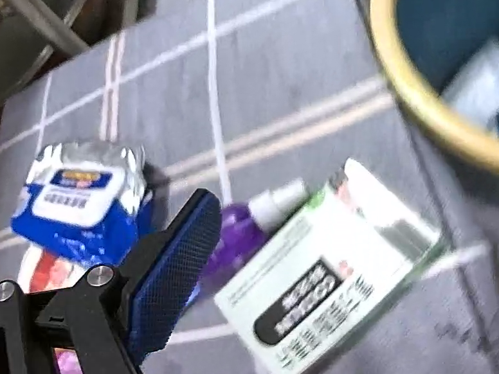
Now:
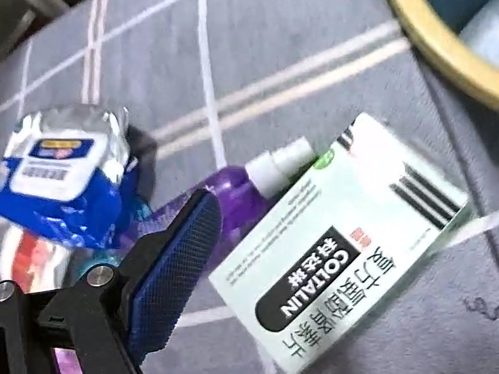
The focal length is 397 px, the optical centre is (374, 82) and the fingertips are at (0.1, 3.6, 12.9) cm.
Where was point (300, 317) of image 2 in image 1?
[291, 334]
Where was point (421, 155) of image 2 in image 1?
[401, 198]
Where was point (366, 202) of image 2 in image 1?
[351, 237]
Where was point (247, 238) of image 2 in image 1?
[248, 265]
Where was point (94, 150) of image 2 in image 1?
[113, 183]
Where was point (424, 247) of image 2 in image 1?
[399, 278]
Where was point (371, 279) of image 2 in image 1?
[353, 303]
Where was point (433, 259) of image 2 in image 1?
[408, 289]
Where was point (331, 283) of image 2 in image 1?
[319, 305]
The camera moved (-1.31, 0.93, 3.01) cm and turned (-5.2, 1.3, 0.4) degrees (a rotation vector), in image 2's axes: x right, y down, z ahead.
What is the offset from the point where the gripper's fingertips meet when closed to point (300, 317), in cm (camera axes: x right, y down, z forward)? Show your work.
Same point in image 1: (291, 334)
Lens distortion: too large to triangulate
Depth by eye ≈ 16.5 cm
Right of the camera ≈ -3.6 cm
Down from the camera ≈ 11.4 cm
Offset = (right, down, depth) − fingertips = (-3.6, 11.4, 16.5) − (0.1, 3.6, 12.9) = (-3.7, 7.8, 3.6) cm
Would the fingertips close on that exact spot? no
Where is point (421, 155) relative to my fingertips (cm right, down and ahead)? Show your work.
Same point in image 1: (401, 198)
Lens distortion: small
With the camera's turn undone = (401, 198) rotated by (5.2, -1.3, -0.4) degrees = (392, 160)
Shift in x = 392 − 421 = -29 px
Pixels from centre = 392 − 374 = 18 px
Depth = (focal length × move right − pixels from centre × move ahead) / shift = (397 × (-1.31) − 18 × 3.01) / (-29) = (-520.07 − 54.18) / (-29) = -574.25 / (-29) = 19.8 cm
Right of the camera = (x − centre x) × depth / focal length = (421 − 374) × 19.8 / 397 = 2.3 cm
Down from the camera = (y − centre y) × depth / focal length = (155 − 82) × 19.8 / 397 = 3.6 cm
Offset = (right, down, depth) − fingertips = (2.3, 3.6, 19.8) − (0.1, 3.6, 12.9) = (2.2, 0.0, 6.9) cm
Would the fingertips close on that exact spot? no
